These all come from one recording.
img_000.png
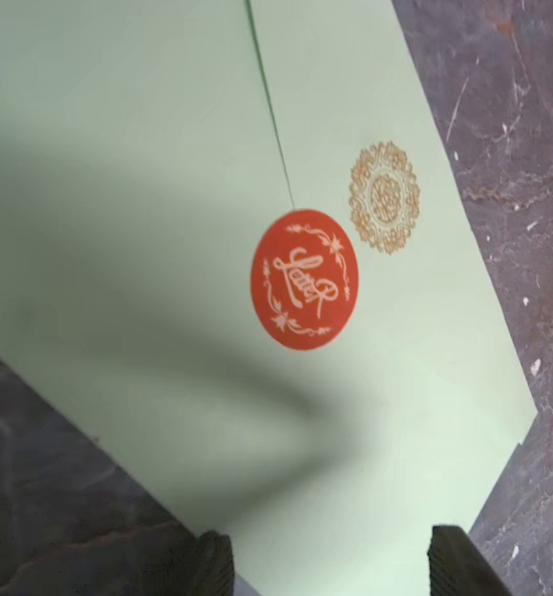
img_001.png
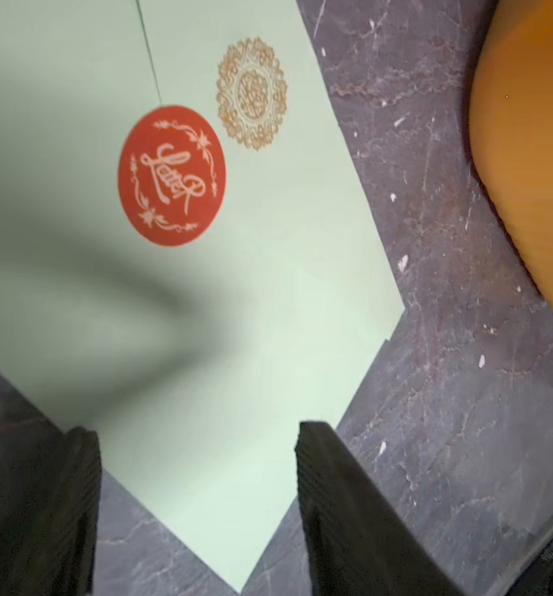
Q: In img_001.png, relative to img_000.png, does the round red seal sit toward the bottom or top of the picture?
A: top
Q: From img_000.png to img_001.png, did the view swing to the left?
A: no
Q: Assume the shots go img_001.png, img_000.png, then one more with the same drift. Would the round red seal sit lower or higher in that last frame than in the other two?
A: lower
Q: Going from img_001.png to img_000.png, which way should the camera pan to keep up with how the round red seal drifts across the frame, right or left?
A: right
